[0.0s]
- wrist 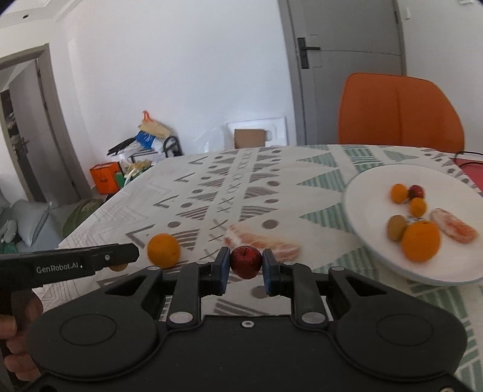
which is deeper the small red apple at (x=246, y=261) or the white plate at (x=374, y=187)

the white plate

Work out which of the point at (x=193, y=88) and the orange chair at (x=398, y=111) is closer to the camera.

the orange chair at (x=398, y=111)

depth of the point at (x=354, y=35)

approx. 1.094 meters

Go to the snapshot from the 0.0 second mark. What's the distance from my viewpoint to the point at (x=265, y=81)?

approx. 1.450 meters

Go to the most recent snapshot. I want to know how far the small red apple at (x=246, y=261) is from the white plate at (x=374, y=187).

approx. 0.210 meters

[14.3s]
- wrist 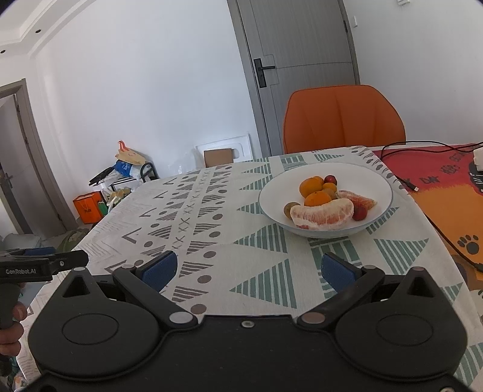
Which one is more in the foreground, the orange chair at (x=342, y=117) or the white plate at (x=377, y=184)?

the white plate

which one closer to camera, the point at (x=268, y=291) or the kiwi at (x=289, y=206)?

the point at (x=268, y=291)

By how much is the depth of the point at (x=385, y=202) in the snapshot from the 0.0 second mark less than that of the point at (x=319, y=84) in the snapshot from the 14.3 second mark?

1.243 meters

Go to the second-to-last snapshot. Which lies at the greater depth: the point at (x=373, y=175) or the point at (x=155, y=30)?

the point at (x=155, y=30)

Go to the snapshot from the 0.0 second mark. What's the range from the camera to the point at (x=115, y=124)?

approx. 1.872 meters

